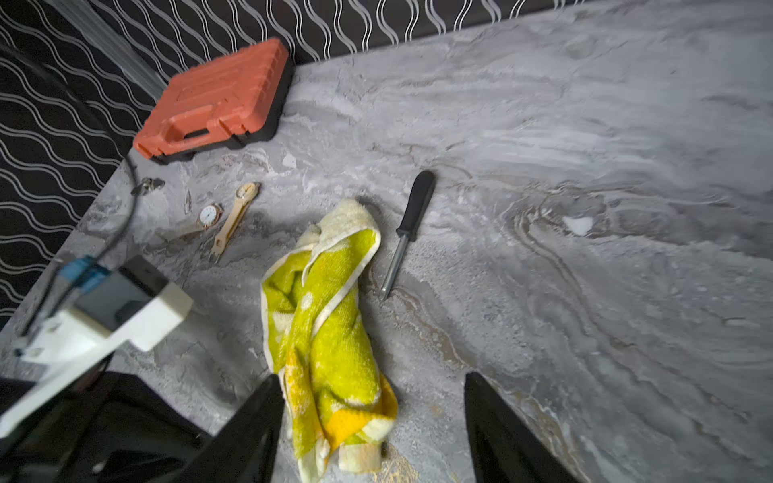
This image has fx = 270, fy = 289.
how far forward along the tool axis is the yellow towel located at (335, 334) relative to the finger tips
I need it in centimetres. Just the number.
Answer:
11
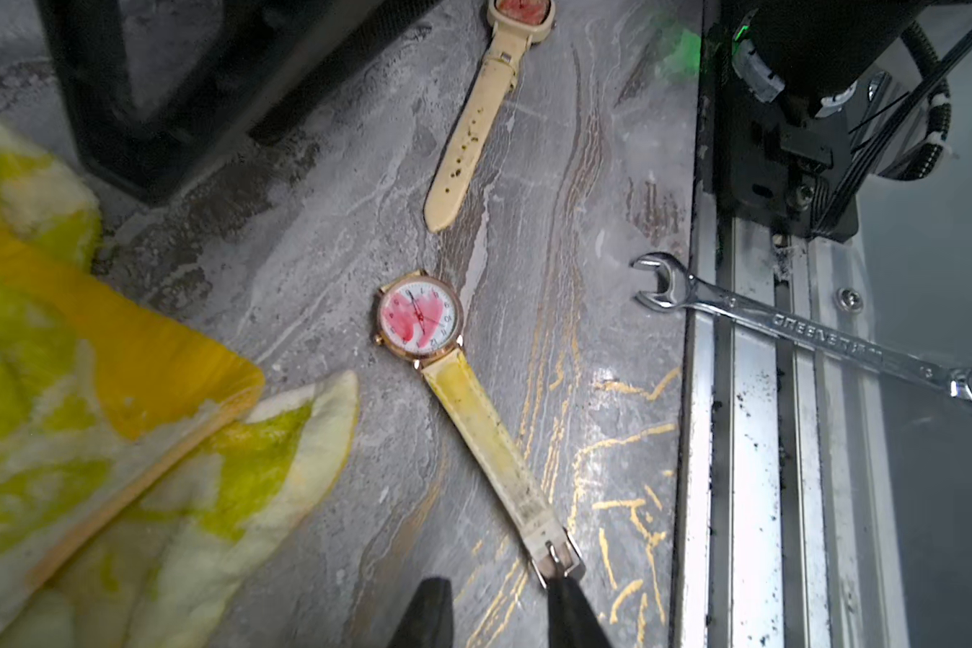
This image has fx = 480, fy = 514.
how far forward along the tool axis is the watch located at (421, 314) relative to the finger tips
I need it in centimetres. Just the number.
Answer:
10
